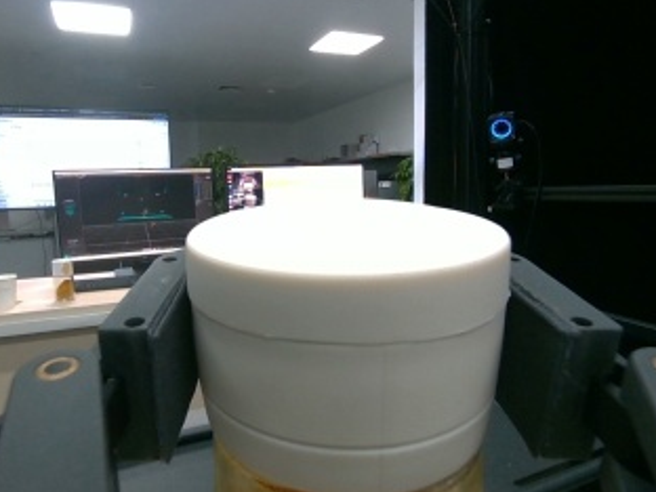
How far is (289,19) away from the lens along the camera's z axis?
11.261ft

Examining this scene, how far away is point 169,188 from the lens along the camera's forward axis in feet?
5.412

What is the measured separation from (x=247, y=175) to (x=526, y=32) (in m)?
1.177

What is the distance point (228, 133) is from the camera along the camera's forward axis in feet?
18.346

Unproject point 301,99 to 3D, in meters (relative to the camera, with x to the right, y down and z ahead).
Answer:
(-0.309, -1.685, 5.227)

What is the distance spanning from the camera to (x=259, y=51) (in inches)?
153.89

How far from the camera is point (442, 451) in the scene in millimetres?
68

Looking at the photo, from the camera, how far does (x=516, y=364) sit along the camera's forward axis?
0.083 meters

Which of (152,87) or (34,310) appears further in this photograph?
(152,87)

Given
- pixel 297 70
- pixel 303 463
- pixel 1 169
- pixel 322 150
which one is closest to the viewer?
pixel 303 463

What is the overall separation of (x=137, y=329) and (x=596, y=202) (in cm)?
124.7

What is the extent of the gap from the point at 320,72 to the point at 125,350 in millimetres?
4785

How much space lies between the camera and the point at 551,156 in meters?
1.190

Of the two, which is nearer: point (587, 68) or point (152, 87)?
point (587, 68)

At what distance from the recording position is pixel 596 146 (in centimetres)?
109.9

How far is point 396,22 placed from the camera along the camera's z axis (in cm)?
365.7

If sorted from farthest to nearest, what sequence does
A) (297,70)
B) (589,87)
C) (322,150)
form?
(322,150)
(297,70)
(589,87)

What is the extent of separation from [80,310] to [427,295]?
1.384m

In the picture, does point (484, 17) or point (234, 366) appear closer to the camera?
point (234, 366)

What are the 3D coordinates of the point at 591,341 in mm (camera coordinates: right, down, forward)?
(40, 14, 71)

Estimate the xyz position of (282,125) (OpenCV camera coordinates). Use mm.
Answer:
(-596, -1579, 5911)

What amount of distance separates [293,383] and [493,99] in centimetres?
138.1
